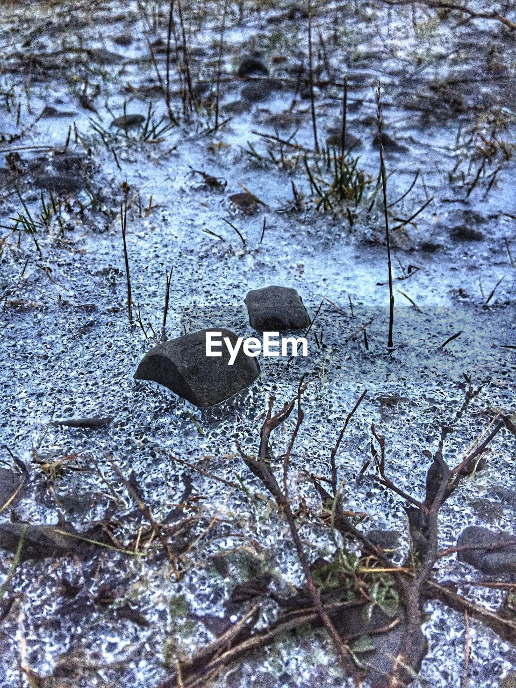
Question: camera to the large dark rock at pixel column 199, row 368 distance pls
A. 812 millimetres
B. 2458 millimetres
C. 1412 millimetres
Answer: A.

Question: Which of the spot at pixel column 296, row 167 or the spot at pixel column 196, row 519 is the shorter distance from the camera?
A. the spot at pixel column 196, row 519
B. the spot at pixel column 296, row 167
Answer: A.

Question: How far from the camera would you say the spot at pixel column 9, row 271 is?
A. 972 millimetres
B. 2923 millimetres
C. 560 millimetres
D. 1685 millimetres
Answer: A.

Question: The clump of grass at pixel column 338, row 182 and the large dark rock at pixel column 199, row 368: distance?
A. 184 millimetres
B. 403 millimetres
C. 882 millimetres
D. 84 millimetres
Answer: B.

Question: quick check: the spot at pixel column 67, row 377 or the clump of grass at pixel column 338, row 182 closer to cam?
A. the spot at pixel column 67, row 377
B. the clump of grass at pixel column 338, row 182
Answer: A.

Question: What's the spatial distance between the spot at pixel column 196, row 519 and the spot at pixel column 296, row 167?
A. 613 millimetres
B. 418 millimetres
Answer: A.

